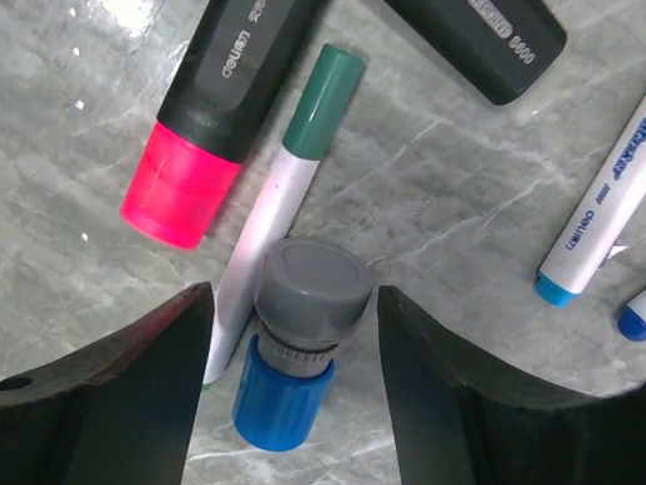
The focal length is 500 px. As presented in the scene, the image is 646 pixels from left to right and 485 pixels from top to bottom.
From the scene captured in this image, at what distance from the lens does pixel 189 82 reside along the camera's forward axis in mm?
129

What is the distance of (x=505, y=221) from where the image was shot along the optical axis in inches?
5.87

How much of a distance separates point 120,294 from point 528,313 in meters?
0.138

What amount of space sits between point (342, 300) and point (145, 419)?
0.060 m

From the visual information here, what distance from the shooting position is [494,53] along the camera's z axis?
0.119m

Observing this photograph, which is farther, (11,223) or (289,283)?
(11,223)

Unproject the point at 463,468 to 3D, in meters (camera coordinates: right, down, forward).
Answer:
(0.018, 0.029, 0.064)

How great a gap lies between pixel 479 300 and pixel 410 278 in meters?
0.023

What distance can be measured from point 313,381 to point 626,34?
12.7cm

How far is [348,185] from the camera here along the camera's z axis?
0.492ft

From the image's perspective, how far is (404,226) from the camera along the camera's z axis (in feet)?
0.501

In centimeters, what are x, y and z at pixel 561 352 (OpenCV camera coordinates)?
(7.8, 3.6, 16.3)

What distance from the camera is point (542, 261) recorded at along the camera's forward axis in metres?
0.153

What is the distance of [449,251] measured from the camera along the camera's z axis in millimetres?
154

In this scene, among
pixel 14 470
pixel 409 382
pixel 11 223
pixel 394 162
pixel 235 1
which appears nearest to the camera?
pixel 14 470

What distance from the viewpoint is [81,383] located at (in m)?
0.077

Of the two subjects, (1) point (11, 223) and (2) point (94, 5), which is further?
(1) point (11, 223)

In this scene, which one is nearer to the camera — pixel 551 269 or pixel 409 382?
pixel 409 382

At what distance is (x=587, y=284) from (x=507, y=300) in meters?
0.024

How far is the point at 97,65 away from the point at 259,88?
5.4 centimetres

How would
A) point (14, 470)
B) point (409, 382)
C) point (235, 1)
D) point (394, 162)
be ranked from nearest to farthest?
1. point (14, 470)
2. point (409, 382)
3. point (235, 1)
4. point (394, 162)

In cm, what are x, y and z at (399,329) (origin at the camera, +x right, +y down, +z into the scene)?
(1.7, 2.0, 11.2)

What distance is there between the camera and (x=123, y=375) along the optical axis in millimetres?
82
